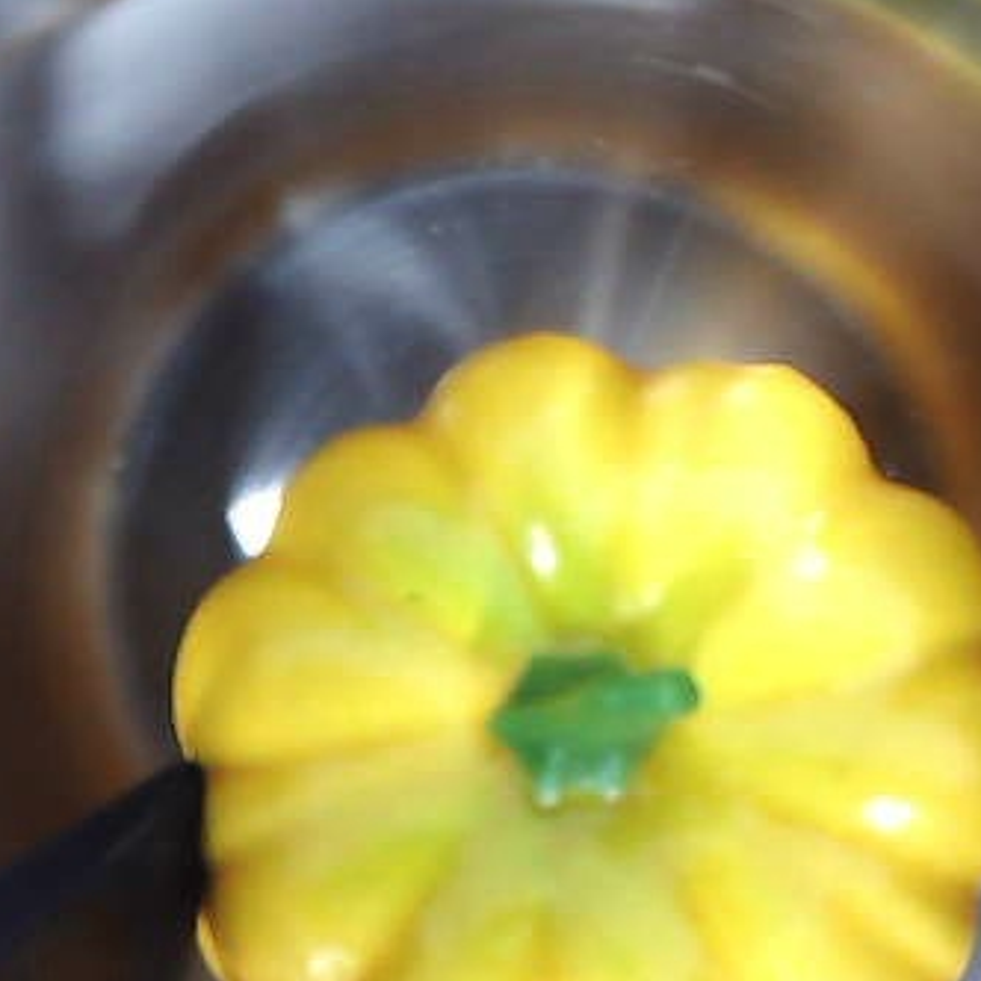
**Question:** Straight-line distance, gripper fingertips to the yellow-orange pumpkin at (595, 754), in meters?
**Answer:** 0.028 m.

